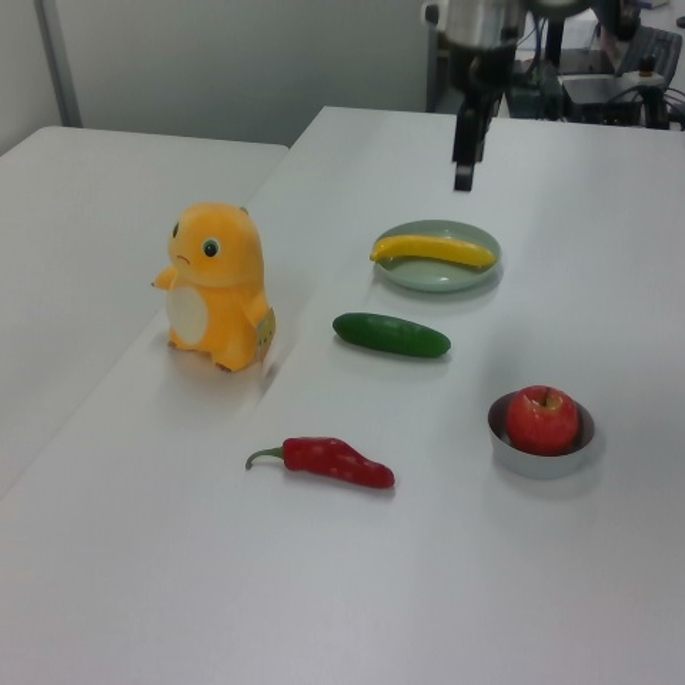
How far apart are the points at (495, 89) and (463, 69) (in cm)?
4.4
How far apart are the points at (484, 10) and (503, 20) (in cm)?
2.4
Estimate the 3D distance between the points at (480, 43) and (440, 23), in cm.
7.0
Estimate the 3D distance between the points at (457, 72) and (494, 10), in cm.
8.2
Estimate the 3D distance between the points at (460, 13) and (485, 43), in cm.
4.3
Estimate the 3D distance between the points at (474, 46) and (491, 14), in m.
0.043
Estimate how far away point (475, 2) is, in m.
0.941
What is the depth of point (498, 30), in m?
0.952
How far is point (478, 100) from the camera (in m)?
1.003
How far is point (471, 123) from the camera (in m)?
0.990
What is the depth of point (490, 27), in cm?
95.0
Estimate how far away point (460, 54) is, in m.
0.988
